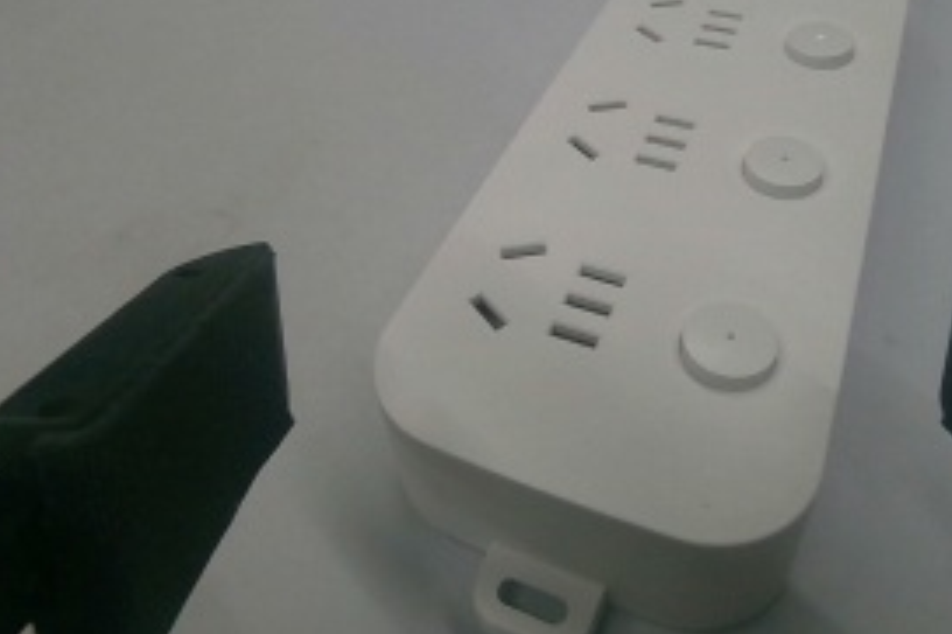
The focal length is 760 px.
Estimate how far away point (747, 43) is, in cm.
16.7
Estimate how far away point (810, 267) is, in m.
0.12
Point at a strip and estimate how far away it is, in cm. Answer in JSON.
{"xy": [663, 208], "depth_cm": 13.3}
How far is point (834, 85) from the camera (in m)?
0.16
